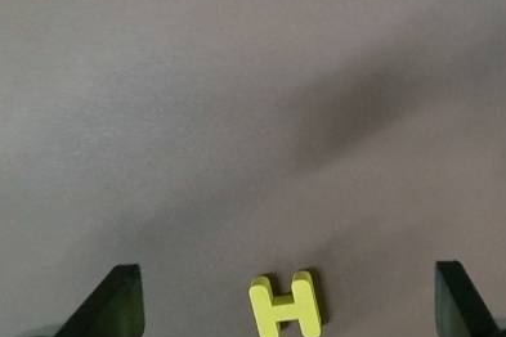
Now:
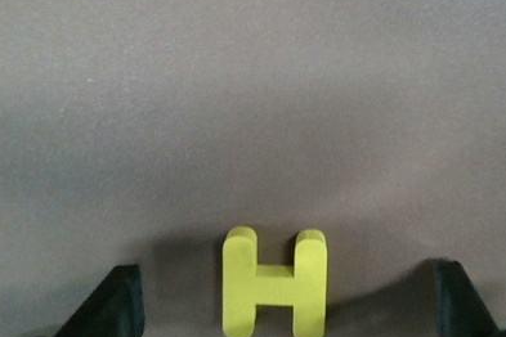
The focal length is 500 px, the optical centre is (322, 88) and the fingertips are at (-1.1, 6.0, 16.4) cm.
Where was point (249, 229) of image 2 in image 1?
[264, 278]
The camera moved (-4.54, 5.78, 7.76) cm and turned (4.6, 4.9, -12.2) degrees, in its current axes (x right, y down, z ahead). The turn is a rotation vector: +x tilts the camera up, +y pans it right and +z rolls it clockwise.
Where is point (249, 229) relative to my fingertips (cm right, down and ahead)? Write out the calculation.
Same point in image 1: (264, 278)
Lens distortion: small
Without the rotation = (264, 278) rotated by (-4.6, -4.9, 12.2) degrees = (172, 307)
Shift in y = 307 - 229 = 78 px
Pixels from centre = 307 - 88 = 219 px
Depth = (focal length * move down - pixels from centre * move ahead) / shift = (500 * 5.78 - 219 * 7.76) / 78 = (2890 - 1699.44) / 78 = 1190.56 / 78 = 15.3 cm
Right of the camera = (x - centre x) * depth / focal length = (249 - 322) * 15.3 / 500 = -2.2 cm
Down from the camera = (y - centre y) * depth / focal length = (229 - 88) * 15.3 / 500 = 4.3 cm
Offset = (right, down, depth) - fingertips = (-2.2, 4.3, 15.3) - (-1.1, 6.0, 16.4) = (-1.1, -1.7, -1.1) cm
Is that point where the fingertips would close? maybe
